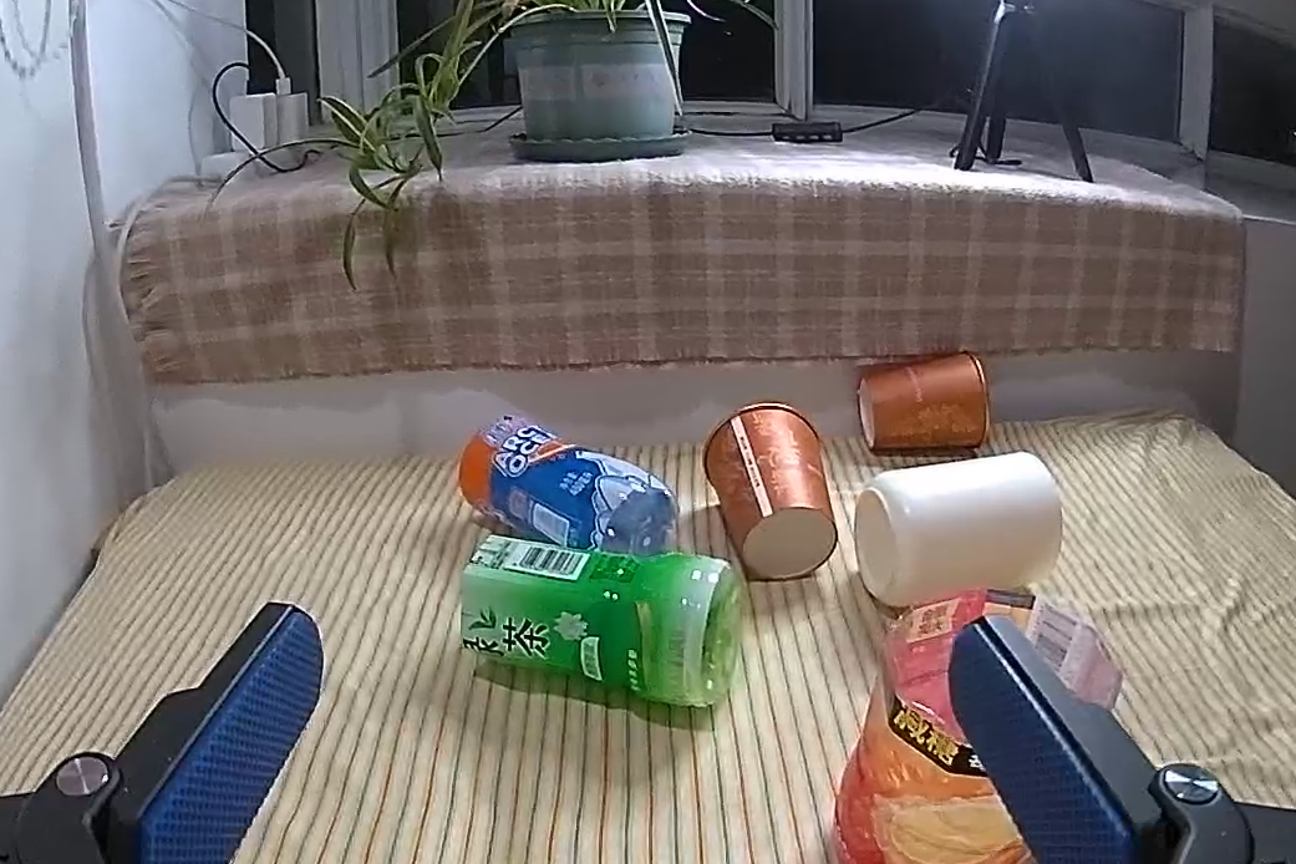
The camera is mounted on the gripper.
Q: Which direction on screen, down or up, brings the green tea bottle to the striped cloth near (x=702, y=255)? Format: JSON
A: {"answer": "up"}
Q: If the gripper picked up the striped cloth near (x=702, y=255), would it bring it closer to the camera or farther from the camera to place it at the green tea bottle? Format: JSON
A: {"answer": "closer"}
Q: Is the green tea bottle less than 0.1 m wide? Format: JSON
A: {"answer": true}
